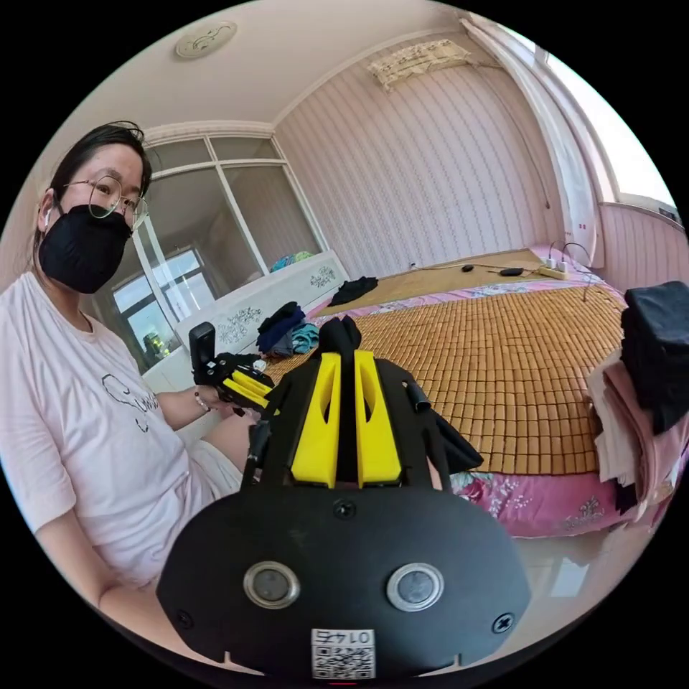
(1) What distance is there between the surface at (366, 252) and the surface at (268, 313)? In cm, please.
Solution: approximately 136 centimeters
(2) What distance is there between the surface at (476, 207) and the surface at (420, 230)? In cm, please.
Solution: approximately 63 centimeters
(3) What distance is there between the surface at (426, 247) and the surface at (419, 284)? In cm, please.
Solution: approximately 72 centimeters
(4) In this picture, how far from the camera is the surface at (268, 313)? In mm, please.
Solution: approximately 1737 millimeters
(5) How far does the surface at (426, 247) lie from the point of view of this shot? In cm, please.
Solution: approximately 188 centimeters
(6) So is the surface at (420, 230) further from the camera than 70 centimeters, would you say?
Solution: yes
